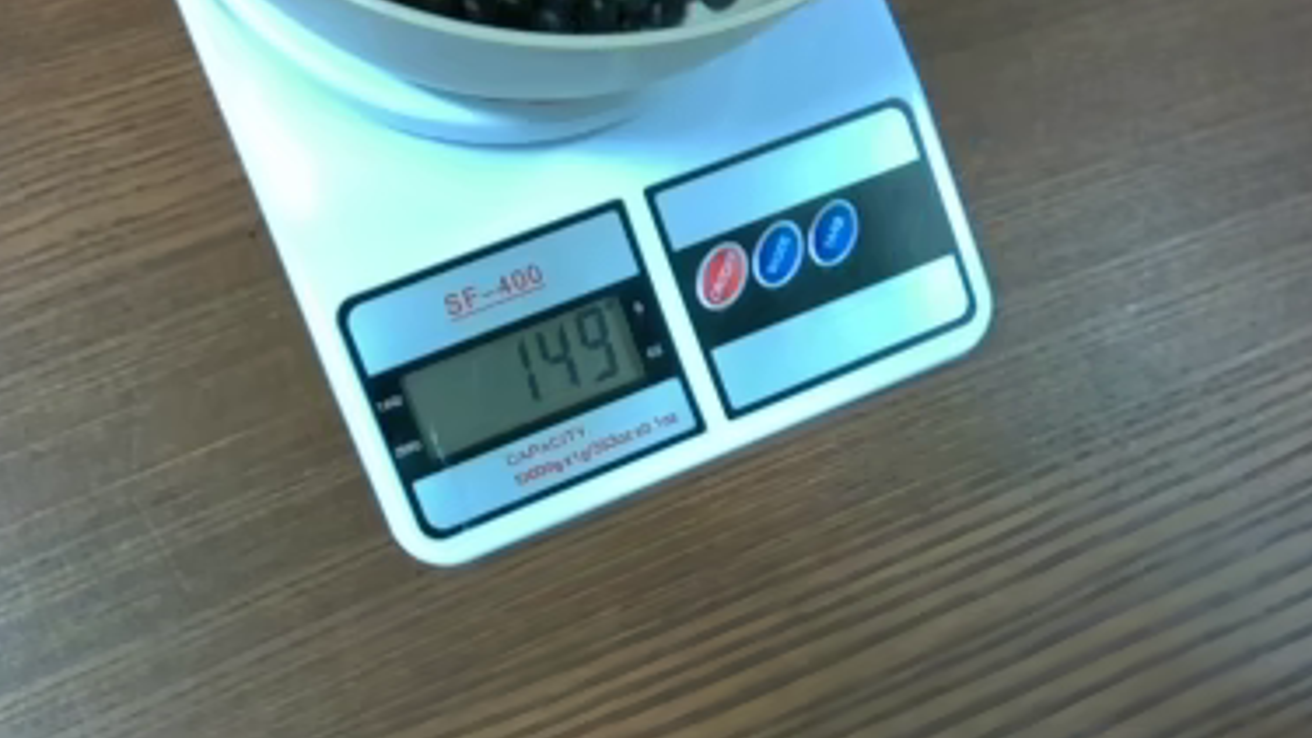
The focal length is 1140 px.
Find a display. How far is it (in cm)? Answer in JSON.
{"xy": [558, 365], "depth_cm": 25.2}
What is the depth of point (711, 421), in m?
0.259
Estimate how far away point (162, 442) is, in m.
0.255
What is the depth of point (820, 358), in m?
0.263
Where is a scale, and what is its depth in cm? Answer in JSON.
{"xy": [610, 281], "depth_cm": 25.3}
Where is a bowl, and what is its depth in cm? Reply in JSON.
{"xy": [432, 43], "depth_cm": 17.2}
